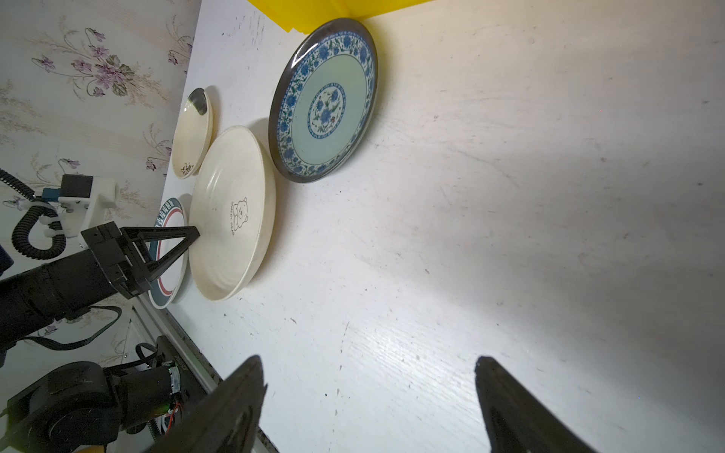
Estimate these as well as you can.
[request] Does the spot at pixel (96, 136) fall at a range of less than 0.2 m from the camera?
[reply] No
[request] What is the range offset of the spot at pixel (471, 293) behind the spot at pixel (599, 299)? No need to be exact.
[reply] About 0.03 m
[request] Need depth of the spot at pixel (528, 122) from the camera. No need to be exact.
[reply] About 0.15 m
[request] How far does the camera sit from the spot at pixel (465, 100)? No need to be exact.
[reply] About 0.18 m
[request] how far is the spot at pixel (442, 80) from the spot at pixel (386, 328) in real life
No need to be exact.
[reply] About 0.18 m
